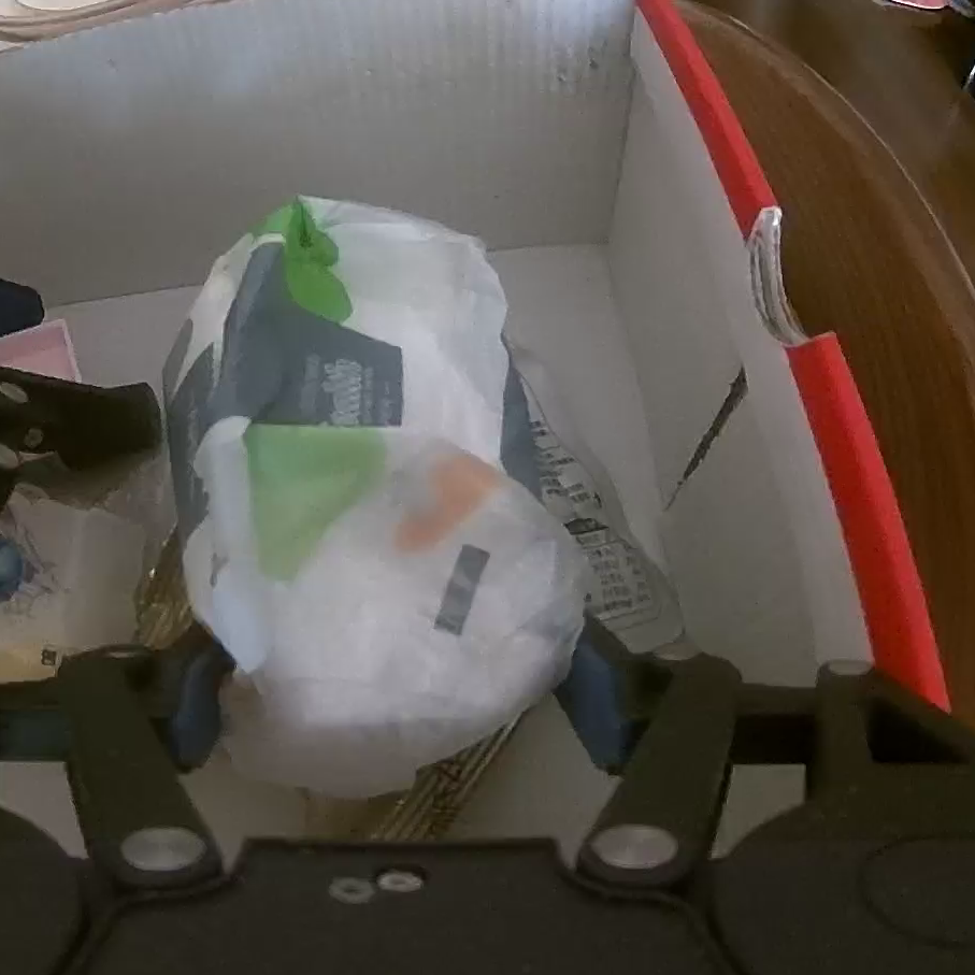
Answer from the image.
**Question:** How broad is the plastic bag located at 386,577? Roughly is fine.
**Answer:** 56 mm

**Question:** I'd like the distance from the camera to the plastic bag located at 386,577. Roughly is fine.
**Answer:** 108 mm

